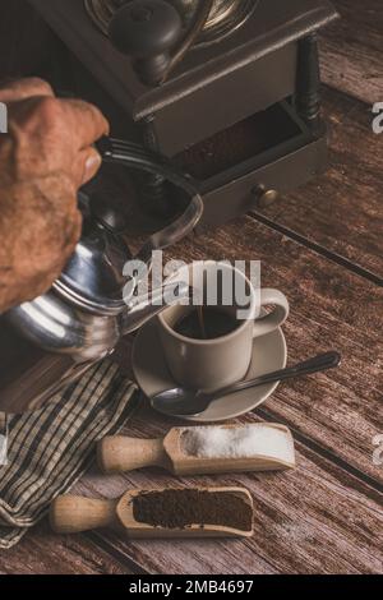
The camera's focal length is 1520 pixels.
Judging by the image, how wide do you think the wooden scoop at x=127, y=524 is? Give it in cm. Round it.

3 centimeters

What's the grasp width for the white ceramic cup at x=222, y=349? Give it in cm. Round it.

8 centimeters

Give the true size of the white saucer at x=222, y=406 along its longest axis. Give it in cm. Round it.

11 centimeters

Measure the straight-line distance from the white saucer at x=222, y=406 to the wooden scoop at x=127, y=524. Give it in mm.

119 millimeters

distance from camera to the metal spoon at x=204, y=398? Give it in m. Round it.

1.12 meters

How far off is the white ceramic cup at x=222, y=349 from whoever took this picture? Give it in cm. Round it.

108 centimeters

